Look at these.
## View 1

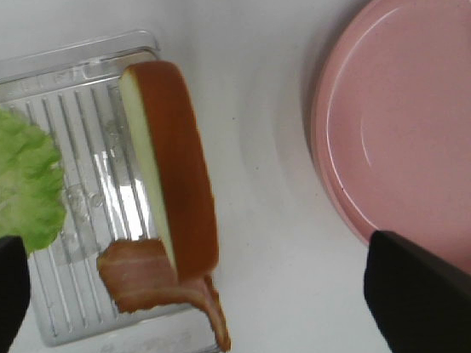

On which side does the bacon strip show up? Left
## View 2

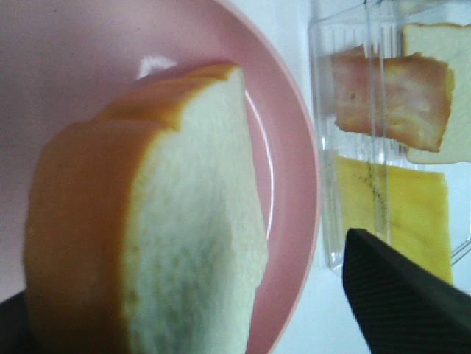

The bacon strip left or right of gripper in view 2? Right
